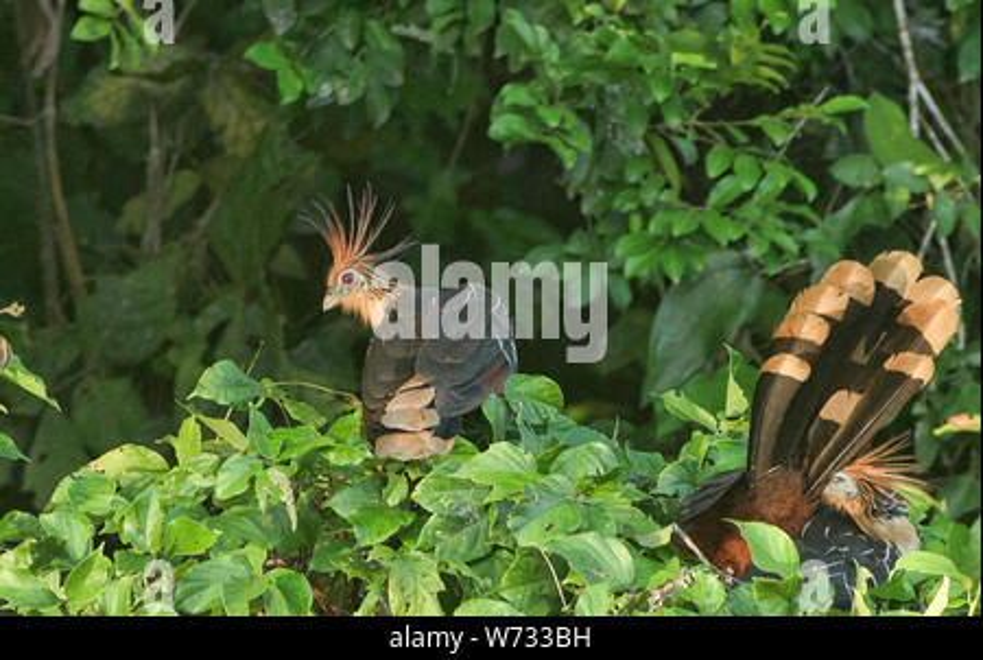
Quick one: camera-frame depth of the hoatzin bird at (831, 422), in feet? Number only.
6.0

